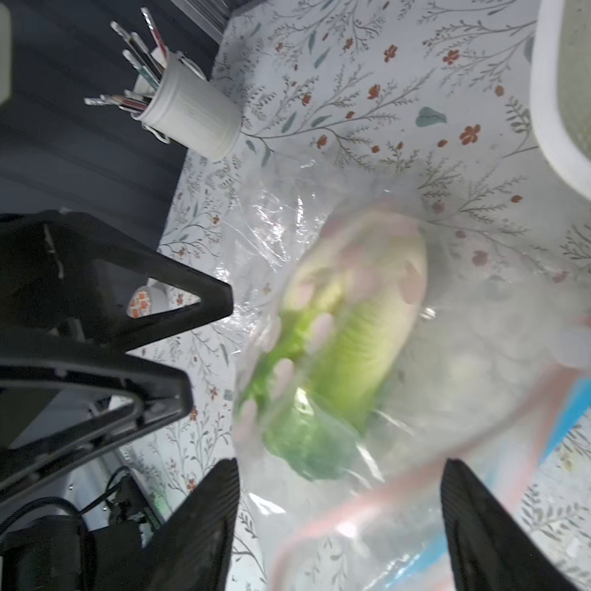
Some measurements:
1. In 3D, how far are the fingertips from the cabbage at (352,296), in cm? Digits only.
11
